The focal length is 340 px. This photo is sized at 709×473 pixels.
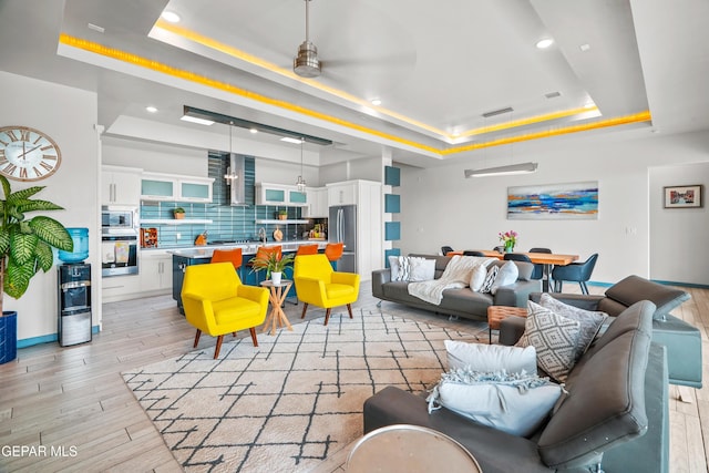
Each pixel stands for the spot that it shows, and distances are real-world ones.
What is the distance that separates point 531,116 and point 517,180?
71.2 inches

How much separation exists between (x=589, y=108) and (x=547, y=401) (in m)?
5.98

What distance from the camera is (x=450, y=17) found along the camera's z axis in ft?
10.2

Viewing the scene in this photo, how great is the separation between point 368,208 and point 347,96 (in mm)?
2948

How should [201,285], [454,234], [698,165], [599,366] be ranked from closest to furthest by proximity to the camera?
[599,366] → [201,285] → [698,165] → [454,234]

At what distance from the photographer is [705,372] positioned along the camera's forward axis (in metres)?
2.82

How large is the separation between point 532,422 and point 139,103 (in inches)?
205

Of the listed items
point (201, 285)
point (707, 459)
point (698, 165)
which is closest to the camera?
point (707, 459)

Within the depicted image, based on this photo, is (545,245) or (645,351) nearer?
(645,351)

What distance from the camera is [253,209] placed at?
26.1 ft

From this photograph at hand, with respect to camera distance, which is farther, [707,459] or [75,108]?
[75,108]

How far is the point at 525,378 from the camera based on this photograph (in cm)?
138

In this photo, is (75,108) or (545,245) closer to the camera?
(75,108)

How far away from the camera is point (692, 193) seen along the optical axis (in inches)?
254

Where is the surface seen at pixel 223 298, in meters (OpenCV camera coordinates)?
(-1.43, 0.68, 3.75)

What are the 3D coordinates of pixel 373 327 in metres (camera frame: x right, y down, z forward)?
(0.23, 1.08, 4.09)

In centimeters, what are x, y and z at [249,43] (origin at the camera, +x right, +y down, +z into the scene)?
(-107, -198, 352)

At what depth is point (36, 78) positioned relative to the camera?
349 centimetres

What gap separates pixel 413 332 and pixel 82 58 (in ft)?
14.0

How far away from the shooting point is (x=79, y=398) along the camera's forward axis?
249 cm

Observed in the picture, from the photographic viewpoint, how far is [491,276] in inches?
169

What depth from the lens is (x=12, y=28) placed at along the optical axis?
2658 millimetres

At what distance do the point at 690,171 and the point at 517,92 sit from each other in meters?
4.38
